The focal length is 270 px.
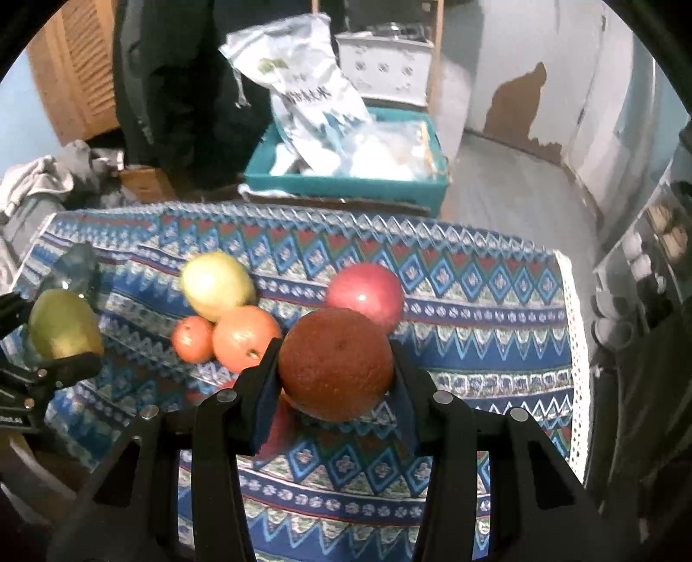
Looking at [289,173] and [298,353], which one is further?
[289,173]

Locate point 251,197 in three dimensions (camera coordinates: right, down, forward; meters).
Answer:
(-0.154, -0.154, 0.465)

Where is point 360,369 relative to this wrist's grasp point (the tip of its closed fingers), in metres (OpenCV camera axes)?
(0.008, -0.006, -0.042)

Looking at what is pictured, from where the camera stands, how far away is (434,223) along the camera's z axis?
11.97 inches

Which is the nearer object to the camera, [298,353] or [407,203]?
[298,353]

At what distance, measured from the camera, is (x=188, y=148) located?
50.8 cm

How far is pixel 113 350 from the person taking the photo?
0.23 m

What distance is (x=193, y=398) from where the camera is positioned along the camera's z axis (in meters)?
0.23

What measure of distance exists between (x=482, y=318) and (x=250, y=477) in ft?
0.93

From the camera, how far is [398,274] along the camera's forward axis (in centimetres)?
29.0

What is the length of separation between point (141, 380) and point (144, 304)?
0.306 feet

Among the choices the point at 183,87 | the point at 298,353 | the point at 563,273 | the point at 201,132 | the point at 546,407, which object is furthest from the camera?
the point at 201,132

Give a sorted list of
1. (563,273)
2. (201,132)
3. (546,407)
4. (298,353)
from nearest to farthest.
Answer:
1. (298,353)
2. (546,407)
3. (563,273)
4. (201,132)

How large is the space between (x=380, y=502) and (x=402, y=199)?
42.2cm

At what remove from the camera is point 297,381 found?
0.294 ft

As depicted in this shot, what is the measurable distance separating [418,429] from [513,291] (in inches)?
10.79

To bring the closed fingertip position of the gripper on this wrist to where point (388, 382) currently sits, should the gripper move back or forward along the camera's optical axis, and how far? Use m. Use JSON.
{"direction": "back", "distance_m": 0.035}

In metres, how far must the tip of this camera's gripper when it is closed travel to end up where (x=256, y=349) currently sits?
0.11

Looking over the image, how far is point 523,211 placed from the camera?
86.9 centimetres

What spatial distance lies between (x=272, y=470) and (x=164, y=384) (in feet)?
0.47

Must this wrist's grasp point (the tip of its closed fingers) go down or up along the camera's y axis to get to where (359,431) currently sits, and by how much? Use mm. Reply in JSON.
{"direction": "down", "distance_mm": 100}

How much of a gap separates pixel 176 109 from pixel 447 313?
63.7cm

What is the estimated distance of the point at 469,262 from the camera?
0.934 feet

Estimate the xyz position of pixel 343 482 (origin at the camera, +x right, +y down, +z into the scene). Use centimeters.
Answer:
(0.7, 17.6, 18.3)

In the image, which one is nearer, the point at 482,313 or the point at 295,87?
the point at 482,313

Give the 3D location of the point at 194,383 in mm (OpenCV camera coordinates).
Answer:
(-146, 107, 235)

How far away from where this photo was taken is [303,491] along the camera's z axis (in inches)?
6.92
